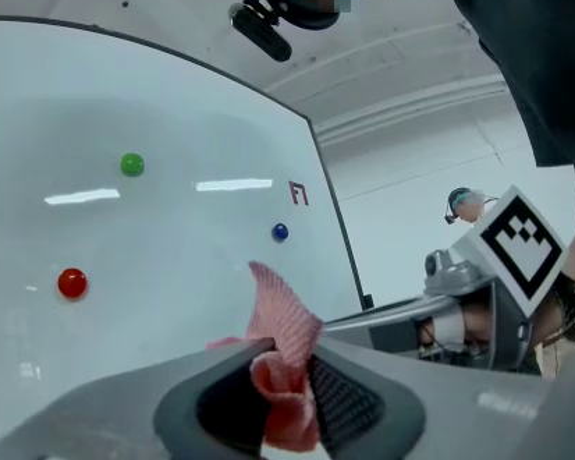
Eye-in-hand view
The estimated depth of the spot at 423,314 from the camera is 12.6 centimeters.
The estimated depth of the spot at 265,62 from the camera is 206.7 centimeters.
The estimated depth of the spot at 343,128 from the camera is 204.9 centimeters.
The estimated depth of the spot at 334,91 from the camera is 217.1 centimeters.
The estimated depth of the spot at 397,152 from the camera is 220.3 centimeters.
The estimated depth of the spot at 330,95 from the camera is 221.5 centimeters.
